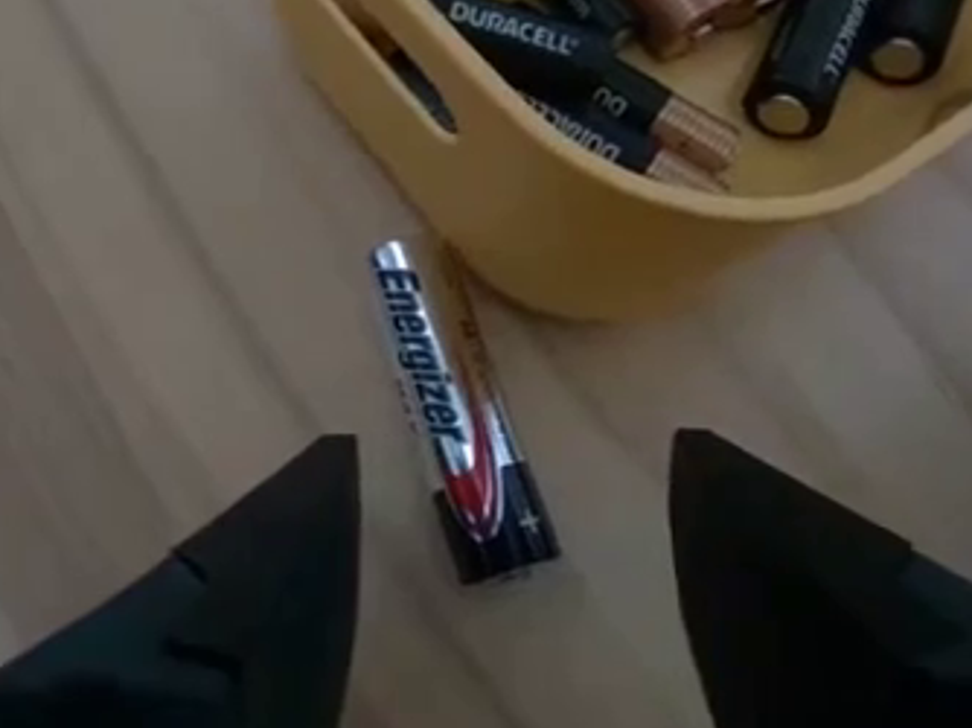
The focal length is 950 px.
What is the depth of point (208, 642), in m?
0.061
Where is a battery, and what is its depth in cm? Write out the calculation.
Position in the image: (487, 496)
Edge pixels: (392, 243), (513, 574)
Span in pixels = √((513 − 392)² + (574 − 243)²) = 352 px
Real span ≈ 4.9 cm
Depth = focal length × real span / span in pixels = 950 × 4.9 / 352 = 13.2 cm
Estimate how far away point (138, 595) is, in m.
0.068
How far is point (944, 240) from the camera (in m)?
0.160
